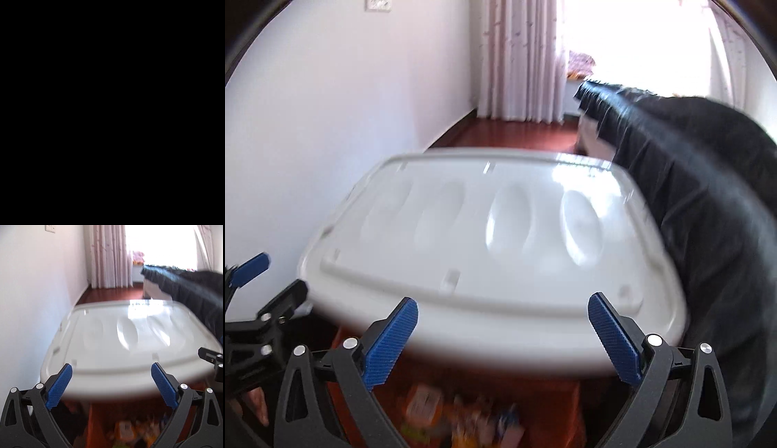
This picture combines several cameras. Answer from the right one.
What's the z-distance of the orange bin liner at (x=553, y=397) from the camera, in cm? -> The camera is 23.9cm from the orange bin liner at (x=553, y=397).
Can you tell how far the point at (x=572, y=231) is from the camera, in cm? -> Depth: 32.3cm.
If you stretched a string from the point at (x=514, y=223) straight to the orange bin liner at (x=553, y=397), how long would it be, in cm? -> Looks like 27.8cm.
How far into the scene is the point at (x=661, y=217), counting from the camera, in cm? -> The depth is 31.9cm.
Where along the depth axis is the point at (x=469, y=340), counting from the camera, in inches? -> The point at (x=469, y=340) sits about 8.2in away.
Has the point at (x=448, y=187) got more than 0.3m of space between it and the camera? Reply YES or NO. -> YES
